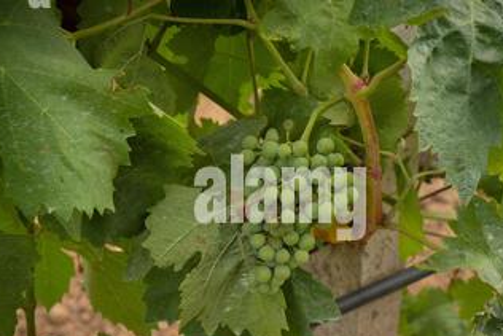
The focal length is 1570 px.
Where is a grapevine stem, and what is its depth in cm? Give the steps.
Location: (370, 144)
Edge pixels: (346, 66), (378, 226)
Apparent size = sqrt((378 - 346)^2 + (226 - 66)^2) = 163 px
True size ≈ 13.2 cm
Depth = focal length * true size / apparent size = 1570 * 13.2 / 163 = 127.1 cm
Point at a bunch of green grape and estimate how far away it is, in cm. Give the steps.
Location: (284, 236)
Edge pixels: (276, 290), (290, 121)
Apparent size = sqrt((290 - 276)^2 + (290 - 121)^2) = 170 px
True size ≈ 13.0 cm
Depth = focal length * true size / apparent size = 1570 * 13.0 / 170 = 120.1 cm
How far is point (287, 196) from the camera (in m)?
1.176
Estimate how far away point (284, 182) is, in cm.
118.6
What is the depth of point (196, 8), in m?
1.325
